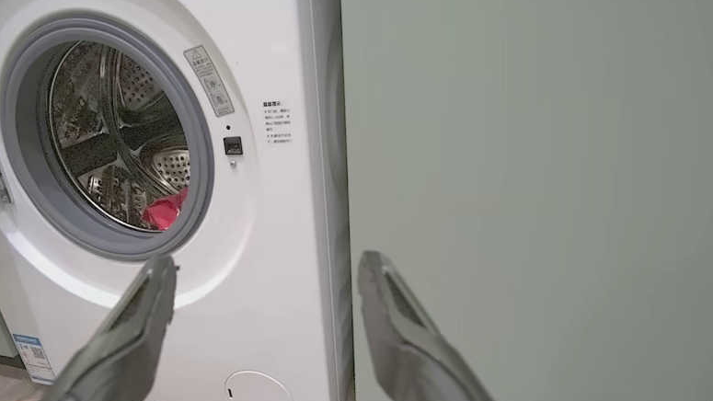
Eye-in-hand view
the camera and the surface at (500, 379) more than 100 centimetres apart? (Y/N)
N

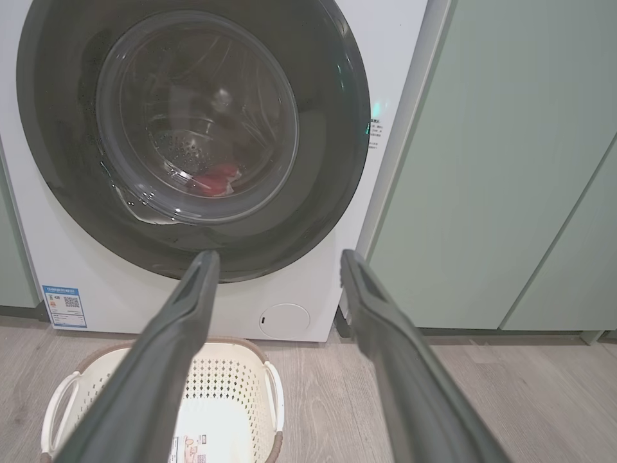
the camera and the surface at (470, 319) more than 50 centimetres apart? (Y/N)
Y

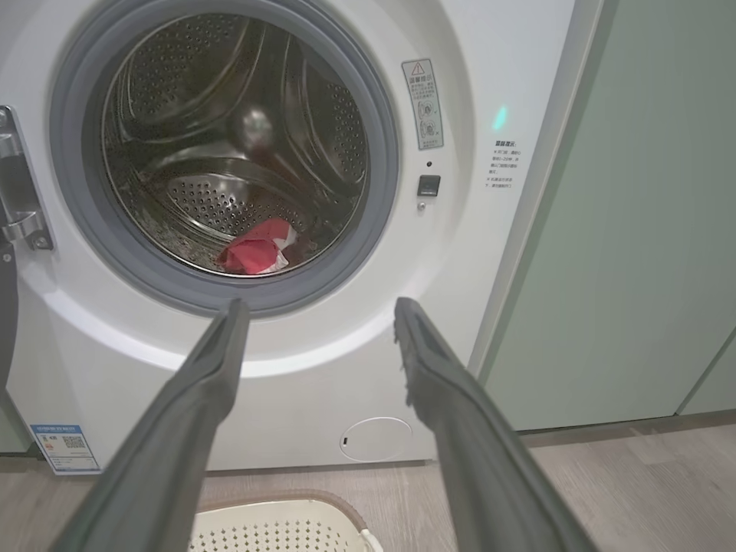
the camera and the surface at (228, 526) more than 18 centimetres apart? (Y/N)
Y

